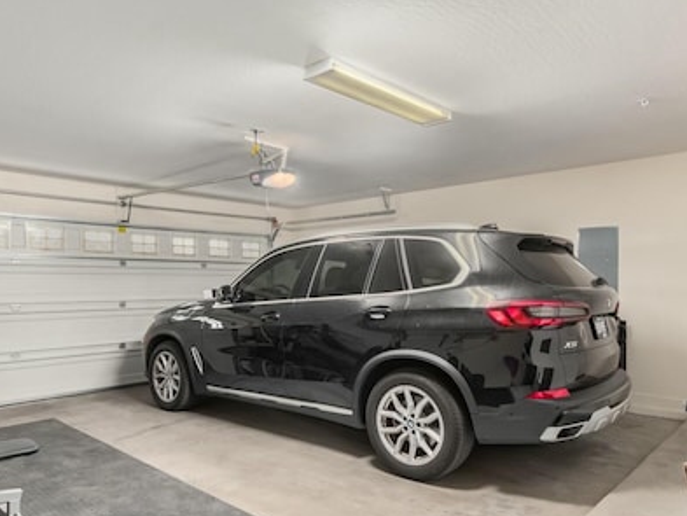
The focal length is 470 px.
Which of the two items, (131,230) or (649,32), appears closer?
(649,32)

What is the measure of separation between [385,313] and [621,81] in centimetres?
211

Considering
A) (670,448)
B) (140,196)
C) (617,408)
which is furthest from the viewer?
(140,196)

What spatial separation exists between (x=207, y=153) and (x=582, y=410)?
12.9 feet

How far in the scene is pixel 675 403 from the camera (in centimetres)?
471

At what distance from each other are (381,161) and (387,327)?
8.11 ft

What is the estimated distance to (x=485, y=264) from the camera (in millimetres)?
3047

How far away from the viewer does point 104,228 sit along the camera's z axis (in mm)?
6117

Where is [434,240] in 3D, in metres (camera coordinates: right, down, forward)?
(0.63, -0.11, 3.32)

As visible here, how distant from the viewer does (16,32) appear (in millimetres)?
2421

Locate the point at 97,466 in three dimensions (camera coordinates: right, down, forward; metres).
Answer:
(-1.81, 1.53, 3.30)

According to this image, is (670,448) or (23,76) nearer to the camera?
(23,76)

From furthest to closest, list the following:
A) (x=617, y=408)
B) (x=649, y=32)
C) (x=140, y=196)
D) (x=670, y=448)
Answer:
(x=140, y=196) > (x=670, y=448) > (x=617, y=408) > (x=649, y=32)

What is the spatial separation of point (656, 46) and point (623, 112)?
1.13 metres

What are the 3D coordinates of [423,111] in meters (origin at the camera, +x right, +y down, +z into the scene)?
(0.56, -1.03, 3.40)

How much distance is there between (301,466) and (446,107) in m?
2.85

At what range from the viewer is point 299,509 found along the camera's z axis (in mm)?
2665

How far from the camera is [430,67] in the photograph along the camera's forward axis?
9.47 ft

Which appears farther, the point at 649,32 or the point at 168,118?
the point at 168,118

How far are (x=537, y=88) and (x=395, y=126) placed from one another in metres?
1.17

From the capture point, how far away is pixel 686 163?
4794mm

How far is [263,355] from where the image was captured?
395 centimetres

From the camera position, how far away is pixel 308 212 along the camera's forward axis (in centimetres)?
838
